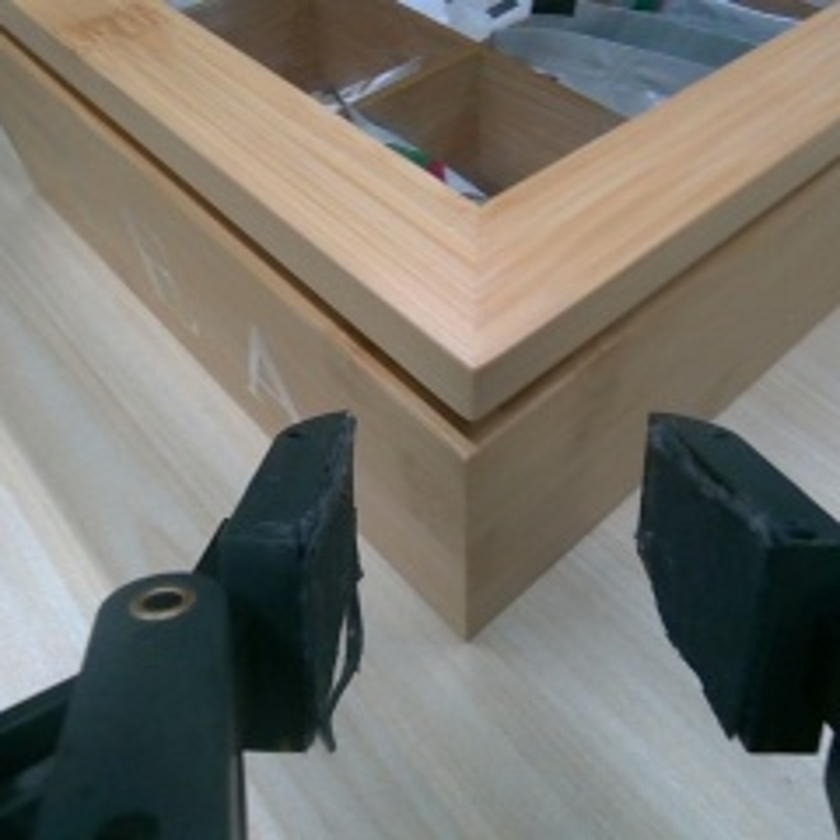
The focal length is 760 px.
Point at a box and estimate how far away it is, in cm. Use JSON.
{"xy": [509, 323], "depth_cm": 10.1}
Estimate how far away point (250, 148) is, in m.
0.126
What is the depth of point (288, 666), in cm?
7.2
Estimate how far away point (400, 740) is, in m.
0.158
